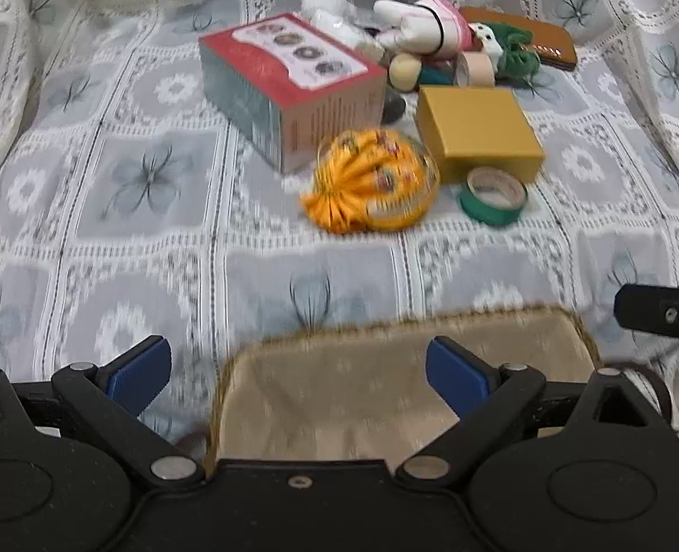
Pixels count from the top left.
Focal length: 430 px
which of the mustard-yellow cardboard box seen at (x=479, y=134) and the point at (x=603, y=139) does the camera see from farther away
The point at (x=603, y=139).

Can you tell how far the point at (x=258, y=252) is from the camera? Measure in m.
0.276m.

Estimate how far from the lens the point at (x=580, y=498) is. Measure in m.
0.049m.

